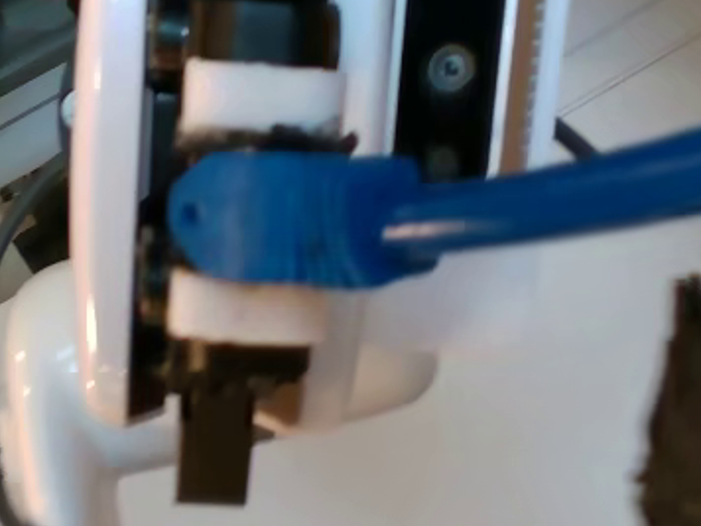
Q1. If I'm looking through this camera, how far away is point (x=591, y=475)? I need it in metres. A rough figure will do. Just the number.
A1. 1.4

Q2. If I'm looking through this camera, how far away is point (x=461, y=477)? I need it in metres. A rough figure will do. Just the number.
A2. 1.4

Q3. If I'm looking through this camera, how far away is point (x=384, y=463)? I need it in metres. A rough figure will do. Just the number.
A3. 1.4

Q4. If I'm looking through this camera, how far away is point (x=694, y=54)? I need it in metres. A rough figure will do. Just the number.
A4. 1.7

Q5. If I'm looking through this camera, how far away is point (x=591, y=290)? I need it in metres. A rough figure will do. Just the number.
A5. 1.5

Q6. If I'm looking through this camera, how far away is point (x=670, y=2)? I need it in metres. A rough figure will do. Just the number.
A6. 1.7

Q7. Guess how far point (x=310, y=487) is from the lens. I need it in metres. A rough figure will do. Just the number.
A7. 1.4

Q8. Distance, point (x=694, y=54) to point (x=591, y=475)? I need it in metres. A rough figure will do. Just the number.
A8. 0.6

